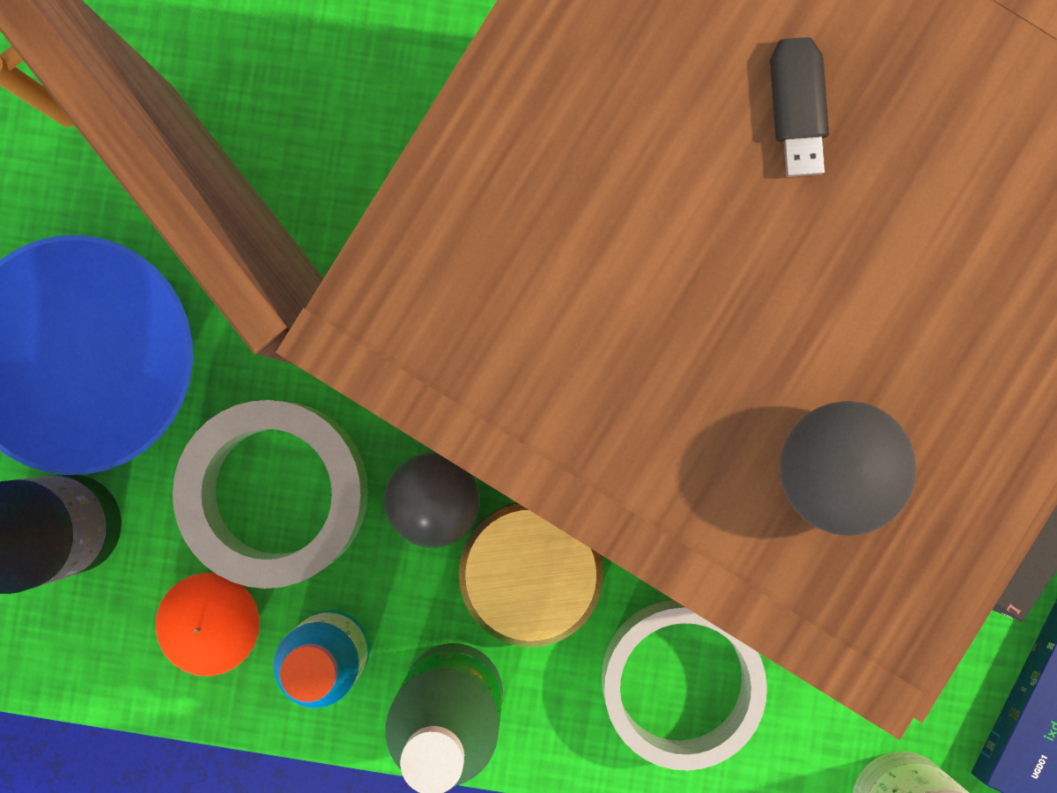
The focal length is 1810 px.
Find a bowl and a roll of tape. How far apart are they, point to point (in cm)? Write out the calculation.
Bowl: at (87, 354), depth ≈ 109.6 cm
Roll of tape: at (697, 747), depth ≈ 106.5 cm
Offset across the image ≈ 43.4 cm
Depth offset = 109.6 - 106.5 = 3.1 cm
Total distance = √(offset across the image² + depth offset²) = √(43.4² + 3.1²) = 43.5 cm
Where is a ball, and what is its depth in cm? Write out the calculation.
Pixel: (847, 468)
Opposite edges: (800, 420), (895, 515)
Apparent size = √((895 - 800)² + (515 - 420)²) = 134 px
Physical size ≈ 4.2 cm
Depth = focal length × physical size / apparent size = 1810 × 4.2 / 134 = 56.7 cm
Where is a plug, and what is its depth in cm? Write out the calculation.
Pixel: (800, 104)
Opposite edges: (795, 37), (805, 175)
Apparent size = √((805 - 795)² + (175 - 37)²) = 138 px
Physical size ≈ 4.5 cm
Depth = focal length × physical size / apparent size = 1810 × 4.5 / 138 = 59.0 cm
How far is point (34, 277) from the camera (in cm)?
108.1
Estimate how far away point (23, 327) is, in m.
1.09
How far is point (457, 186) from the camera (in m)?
0.60
